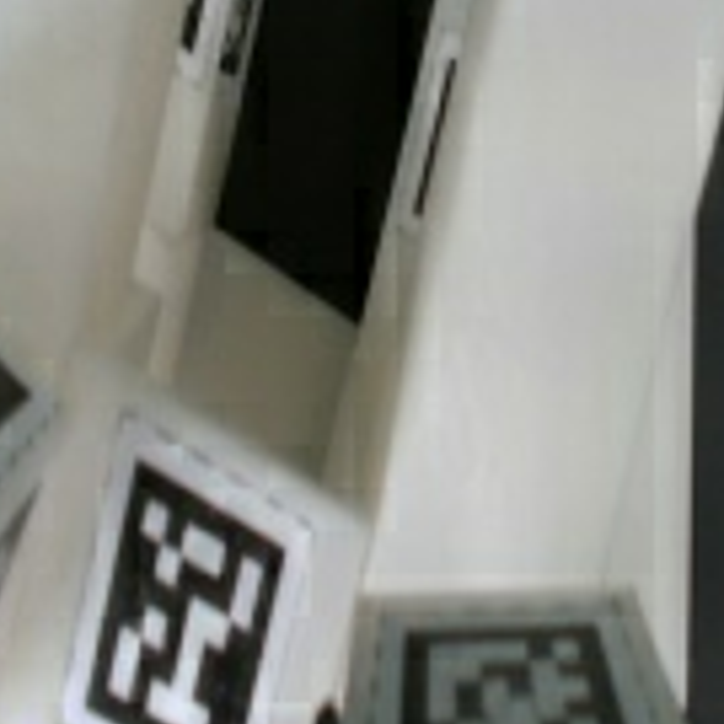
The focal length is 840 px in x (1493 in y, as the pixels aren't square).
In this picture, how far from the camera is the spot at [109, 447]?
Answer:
4.3in.
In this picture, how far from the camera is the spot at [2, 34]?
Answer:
4.0in.
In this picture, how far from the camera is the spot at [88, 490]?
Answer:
4.3in.
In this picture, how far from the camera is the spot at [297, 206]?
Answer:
8.0in.
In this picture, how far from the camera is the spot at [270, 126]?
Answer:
8.0in.
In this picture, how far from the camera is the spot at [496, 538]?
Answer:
4.4in.
